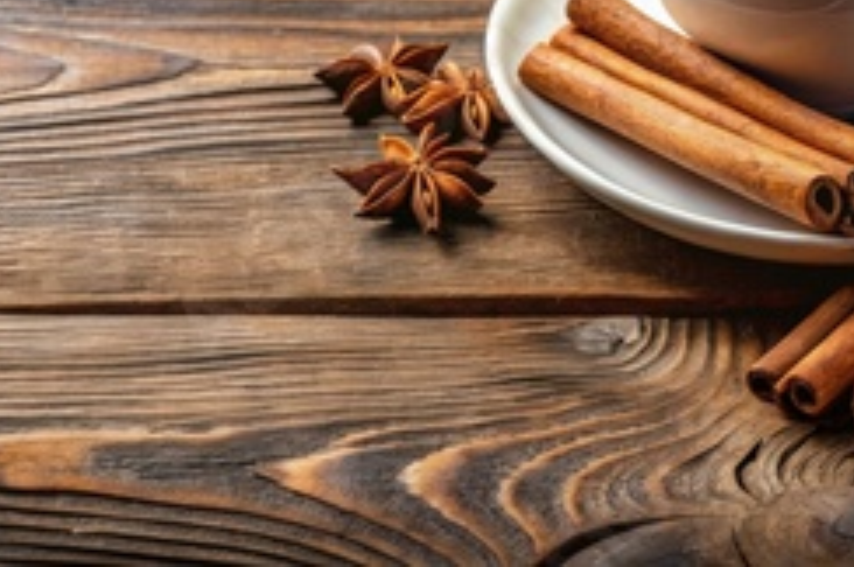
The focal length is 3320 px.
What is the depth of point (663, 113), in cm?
71.6
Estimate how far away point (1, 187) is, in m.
0.748
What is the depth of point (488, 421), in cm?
68.0
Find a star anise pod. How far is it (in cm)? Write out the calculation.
Position in the image: (421, 180)
Edge pixels: (348, 183), (491, 180)
Apparent size = √((491 - 348)² + (183 - 180)²) = 143 px
Real size ≈ 3.2 cm
Distance from the camera = focal length · real size / apparent size = 3320 · 3.2 / 143 = 74.3 cm
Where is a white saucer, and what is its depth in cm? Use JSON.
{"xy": [750, 225], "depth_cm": 69.8}
